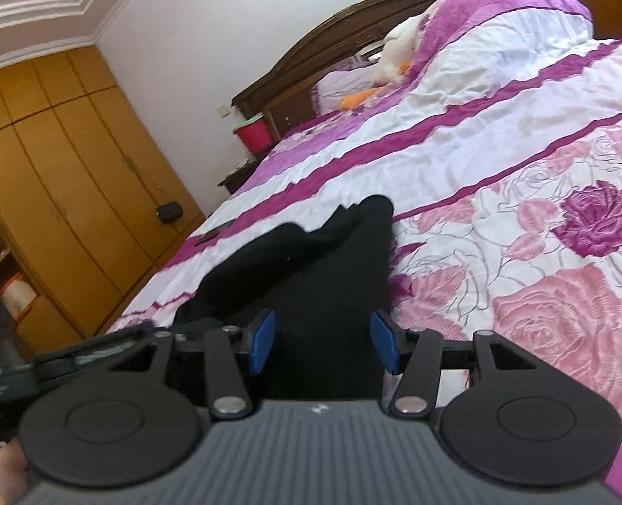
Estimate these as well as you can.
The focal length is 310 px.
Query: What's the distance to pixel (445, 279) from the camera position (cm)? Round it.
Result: The camera is separated from pixel (445, 279) by 22 centimetres.
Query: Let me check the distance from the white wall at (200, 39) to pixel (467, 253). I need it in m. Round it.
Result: The distance of the white wall at (200, 39) from pixel (467, 253) is about 2.53 metres.
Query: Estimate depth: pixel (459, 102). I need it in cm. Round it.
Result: The camera sees pixel (459, 102) at a depth of 56 centimetres.
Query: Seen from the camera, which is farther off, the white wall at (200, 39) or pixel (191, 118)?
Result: From the camera's viewpoint, the farther of the white wall at (200, 39) and pixel (191, 118) is pixel (191, 118).
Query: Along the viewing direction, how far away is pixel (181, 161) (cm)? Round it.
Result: Pixel (181, 161) is at a depth of 254 centimetres.
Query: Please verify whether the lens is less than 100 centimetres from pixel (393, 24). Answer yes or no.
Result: No.
